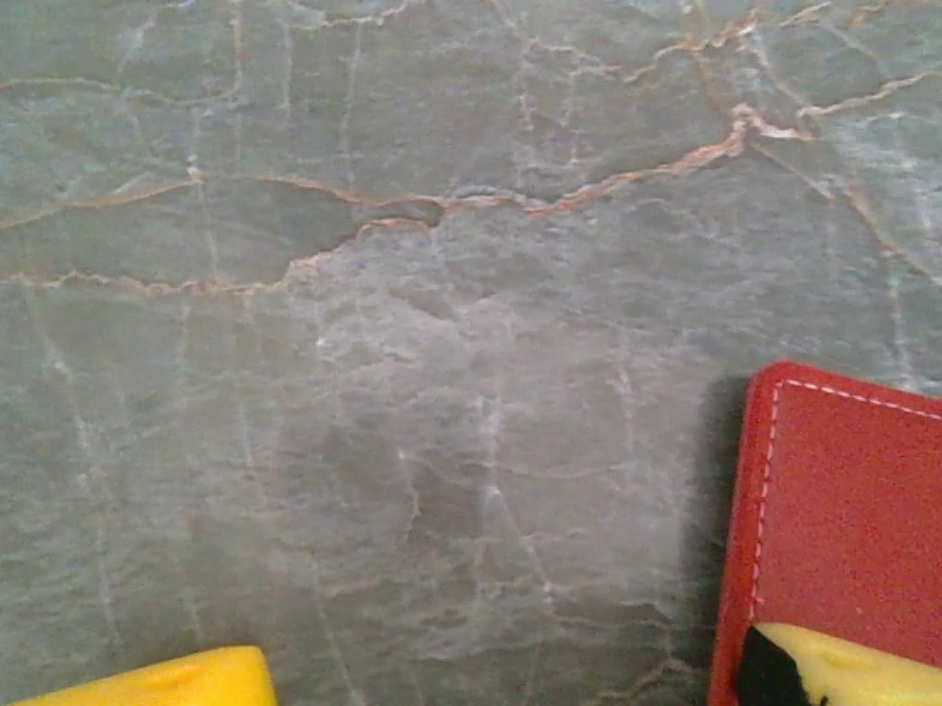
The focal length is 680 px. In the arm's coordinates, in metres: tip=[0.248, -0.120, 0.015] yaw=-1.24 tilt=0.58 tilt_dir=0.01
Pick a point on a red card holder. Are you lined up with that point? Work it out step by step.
Red card holder: pixel (912, 533)
Going straight down, the gripper lands at: (491, 650)
Gap right in the picture ≈ 0.067 m
Gap up in the picture ≈ 0.015 m
Picture right, in the arm's axes = (cos(yaw), sin(yaw)) = (cos(-1.24), sin(-1.24)) = (0.325, -0.946)
Picture up, in the arm's axes = (-sin(yaw), cos(yaw)) = (0.946, 0.325)
Move = gap right × picture right + gap up × picture up = 0.067 × (0.325, -0.946) + 0.015 × (0.946, 0.325) = (0.036, -0.059) m
Goal = tip + move = (0.248, -0.120) + (0.036, -0.059) = (0.284, -0.179) m
Length of the move = √(0.036² + (-0.059)²) = 0.069 m
Lined up (within 0.02 m)? 0.069 ≥ 0.02, so no
